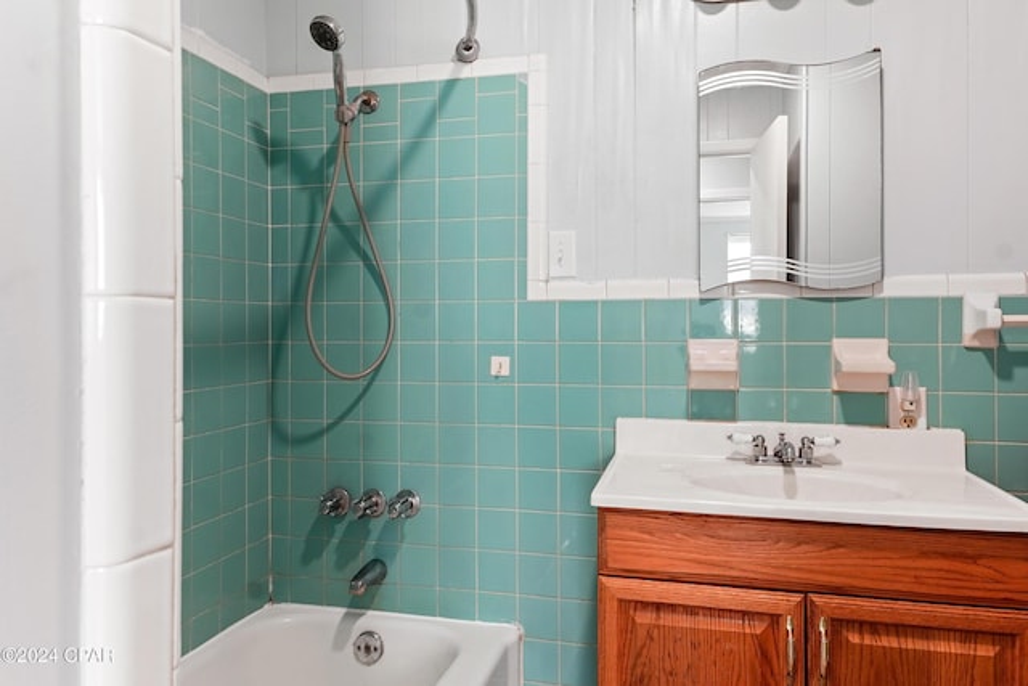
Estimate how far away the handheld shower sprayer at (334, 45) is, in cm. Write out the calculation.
Endpoints: (316, 15), (362, 114)
True size ~ 27.9 cm
Size in the image = sqrt((362 - 316)**2 + (114 - 15)**2) = 109 px
Focal length ~ 660 px
Depth = focal length * true size / size in the image = 660 * 27.9 / 109 = 168.9 cm
